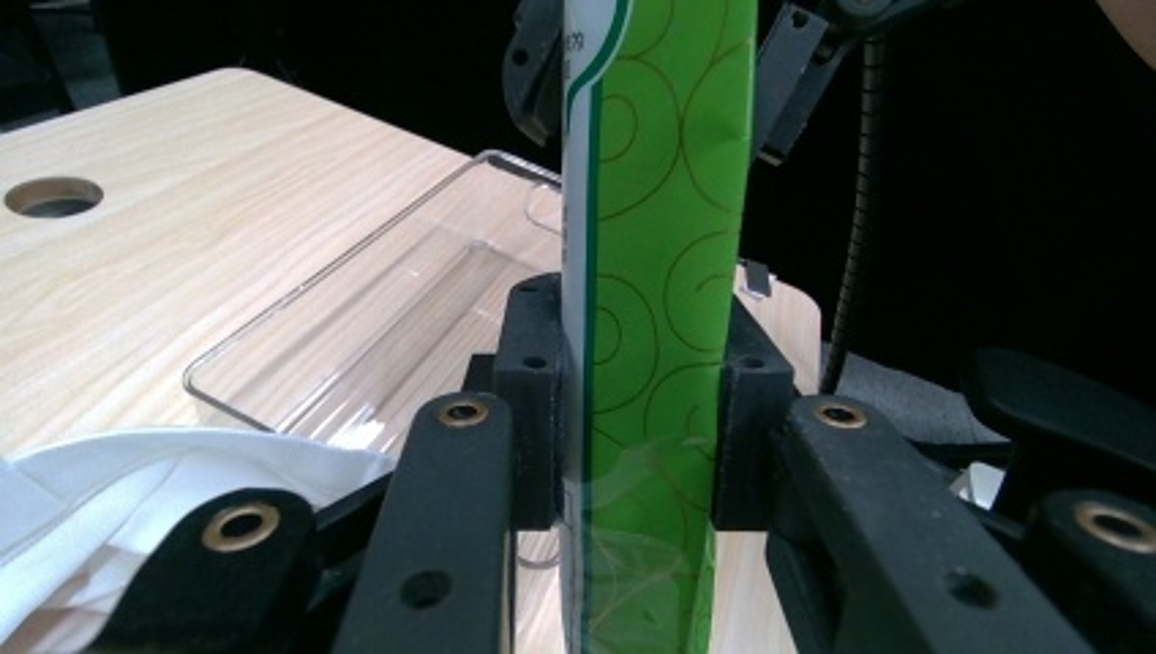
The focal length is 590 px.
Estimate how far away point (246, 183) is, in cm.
43.8
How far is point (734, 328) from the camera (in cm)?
9.4
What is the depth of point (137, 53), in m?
1.19
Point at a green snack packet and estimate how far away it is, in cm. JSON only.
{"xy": [661, 55], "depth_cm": 7.1}
